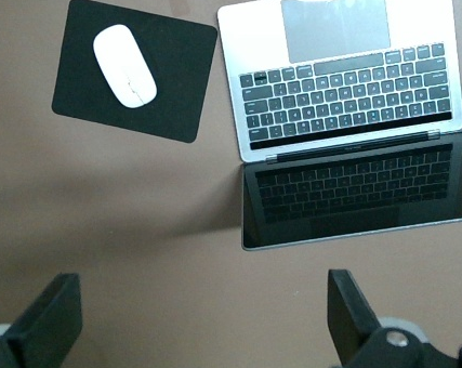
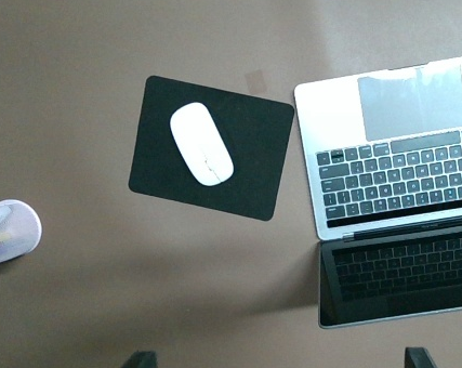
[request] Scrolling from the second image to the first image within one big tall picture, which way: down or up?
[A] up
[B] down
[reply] [B] down
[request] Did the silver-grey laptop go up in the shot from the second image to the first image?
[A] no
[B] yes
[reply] [B] yes
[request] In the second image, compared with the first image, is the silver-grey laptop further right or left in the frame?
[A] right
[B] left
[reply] [A] right
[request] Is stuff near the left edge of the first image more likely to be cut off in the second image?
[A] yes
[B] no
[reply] [B] no
